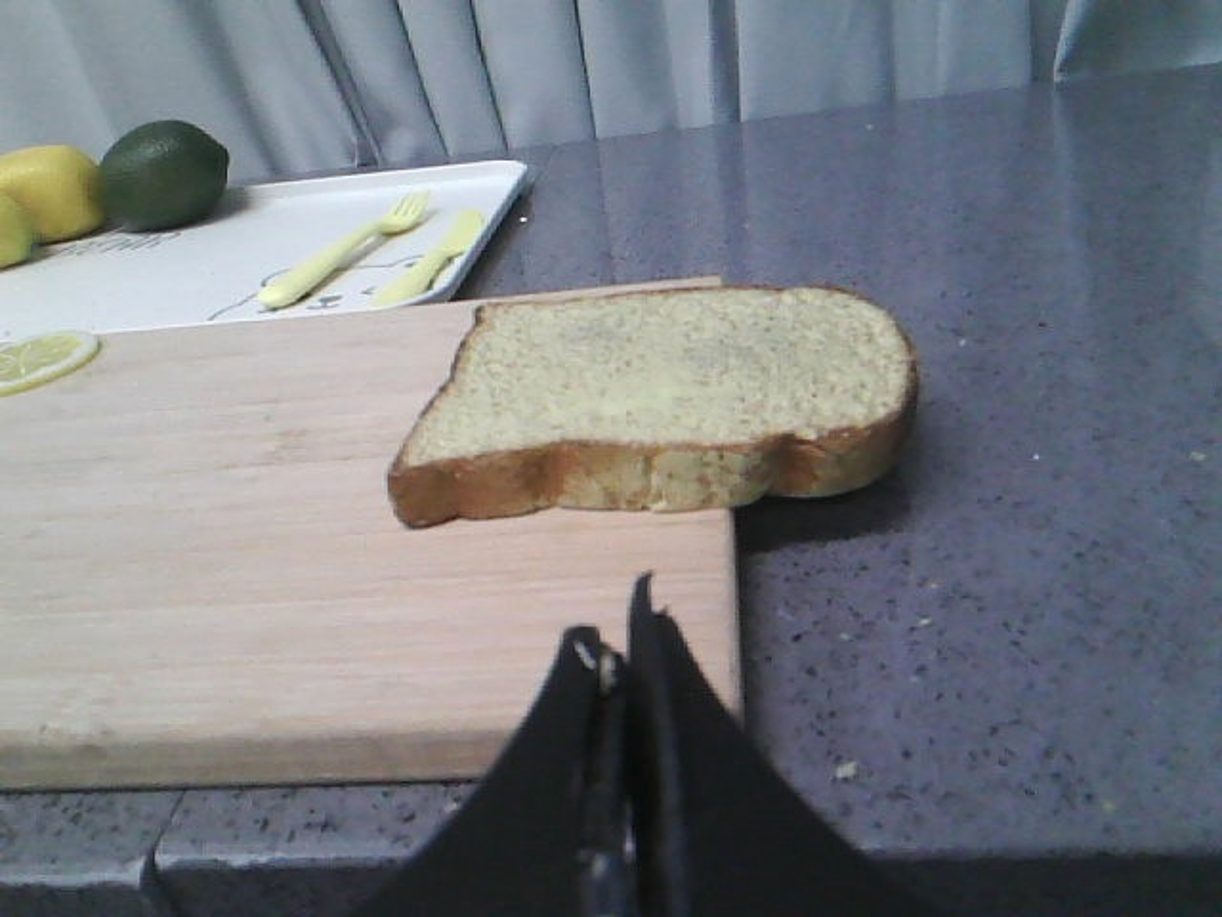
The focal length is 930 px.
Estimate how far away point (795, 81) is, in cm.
68.5
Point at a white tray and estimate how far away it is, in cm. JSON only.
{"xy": [197, 276], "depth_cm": 53.1}
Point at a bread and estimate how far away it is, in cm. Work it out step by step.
Location: (718, 396)
Edge pixels: (420, 416), (918, 385)
Apparent span = sqrt((918 - 420)^2 + (416 - 385)^2) = 499 px
Real span ≈ 14.2 cm
Depth = focal length * real span / apparent span = 930 * 14.2 / 499 = 26.5 cm
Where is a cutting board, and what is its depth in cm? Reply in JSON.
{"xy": [226, 616], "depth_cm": 23.2}
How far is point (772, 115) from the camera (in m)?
0.698
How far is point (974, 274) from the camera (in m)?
0.393
